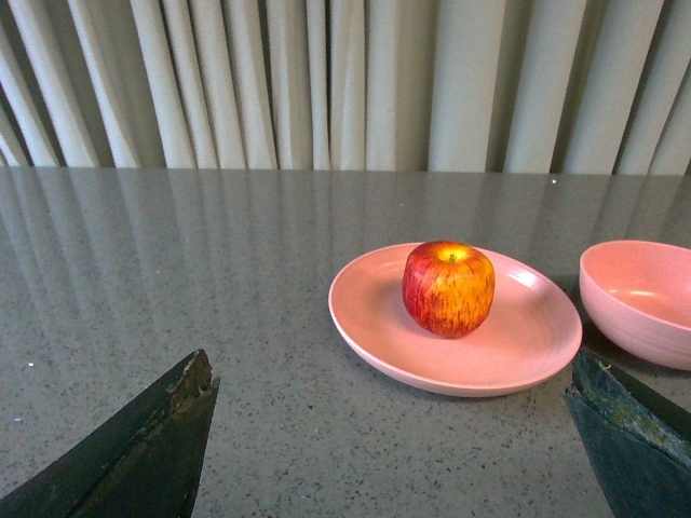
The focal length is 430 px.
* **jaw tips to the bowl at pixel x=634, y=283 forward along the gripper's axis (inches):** 9.5
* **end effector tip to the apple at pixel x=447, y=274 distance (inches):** 8.5
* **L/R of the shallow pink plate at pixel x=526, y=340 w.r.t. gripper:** right
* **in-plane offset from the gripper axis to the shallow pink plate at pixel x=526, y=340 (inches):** right 5.3; down 5.9
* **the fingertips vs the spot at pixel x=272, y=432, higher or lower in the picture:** higher
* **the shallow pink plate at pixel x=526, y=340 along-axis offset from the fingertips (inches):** 7.2
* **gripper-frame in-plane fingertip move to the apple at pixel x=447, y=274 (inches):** right 2.5; down 3.6
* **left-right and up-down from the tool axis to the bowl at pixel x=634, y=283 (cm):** right 24.8; down 13.4
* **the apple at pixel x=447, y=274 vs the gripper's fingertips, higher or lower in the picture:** higher
